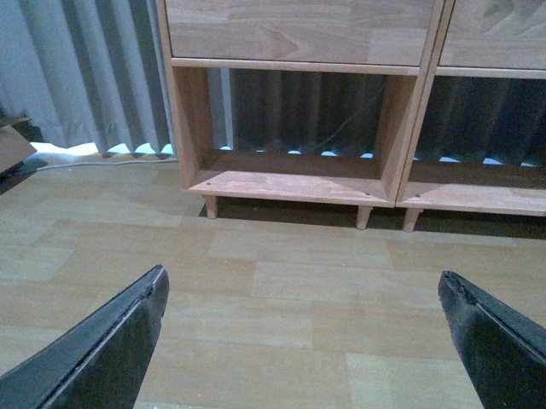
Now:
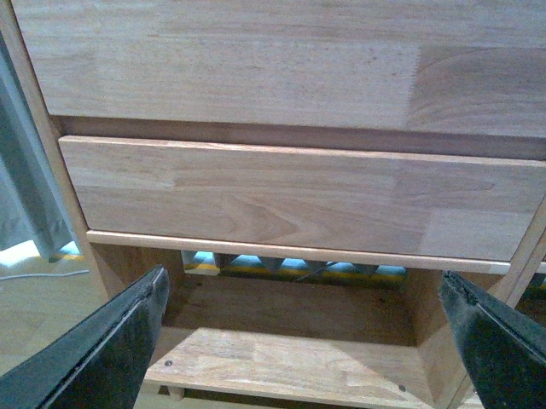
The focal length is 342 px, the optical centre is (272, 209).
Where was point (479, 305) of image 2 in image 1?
on the gripper
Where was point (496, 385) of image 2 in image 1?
on the gripper
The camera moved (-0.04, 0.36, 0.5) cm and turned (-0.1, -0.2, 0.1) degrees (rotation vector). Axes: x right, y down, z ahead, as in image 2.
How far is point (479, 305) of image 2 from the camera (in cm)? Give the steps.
In image 1: it moves with the camera, so can't triangulate
Estimated depth ≈ 8.4 cm
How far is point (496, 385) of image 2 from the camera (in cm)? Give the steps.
In image 1: it moves with the camera, so can't triangulate
Estimated depth ≈ 8.0 cm
